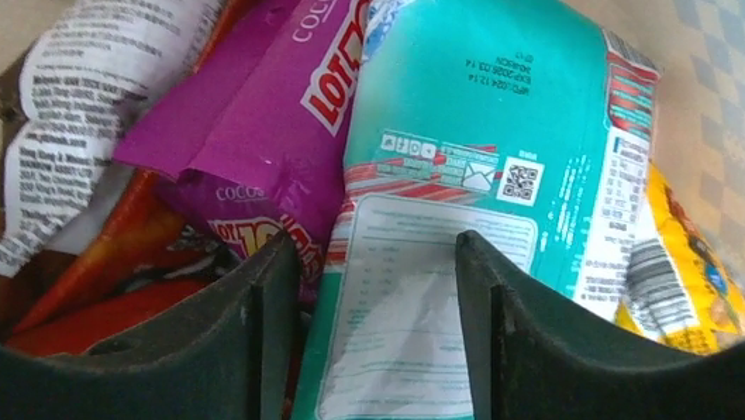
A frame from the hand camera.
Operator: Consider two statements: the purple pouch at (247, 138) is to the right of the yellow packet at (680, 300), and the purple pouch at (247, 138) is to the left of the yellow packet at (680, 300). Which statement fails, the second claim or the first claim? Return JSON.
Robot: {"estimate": "the first claim"}
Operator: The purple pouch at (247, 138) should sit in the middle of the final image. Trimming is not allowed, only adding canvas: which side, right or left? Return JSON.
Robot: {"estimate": "left"}
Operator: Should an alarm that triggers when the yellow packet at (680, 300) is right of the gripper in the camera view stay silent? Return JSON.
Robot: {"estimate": "no"}
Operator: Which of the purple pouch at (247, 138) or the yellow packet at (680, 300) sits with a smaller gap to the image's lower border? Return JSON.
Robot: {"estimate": "the yellow packet"}
